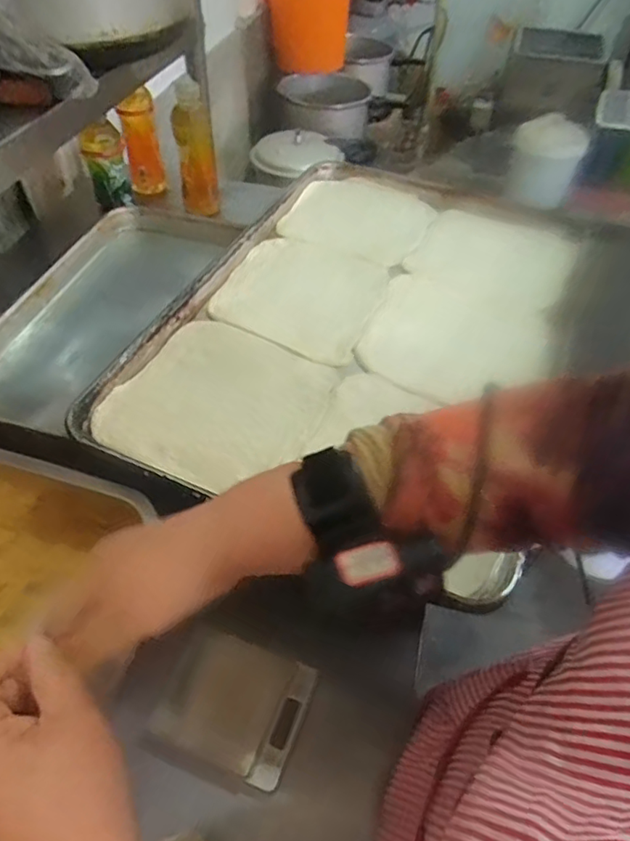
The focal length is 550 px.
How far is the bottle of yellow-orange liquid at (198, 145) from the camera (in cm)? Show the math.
Edge pixels: (183, 75), (205, 216)
Physical size ≈ 25.8 cm
Size in the image = √((205 - 183)² + (216 - 75)²) = 143 px
Depth = focal length × physical size / size in the image = 550 × 25.8 / 143 = 99.2 cm
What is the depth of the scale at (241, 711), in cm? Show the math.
Edge pixels: (168, 681), (298, 734)
Physical size ≈ 12.6 cm
Size in the image = √((298 - 168)² + (734 - 681)²) = 140 px
Depth = focal length × physical size / size in the image = 550 × 12.6 / 140 = 49.5 cm
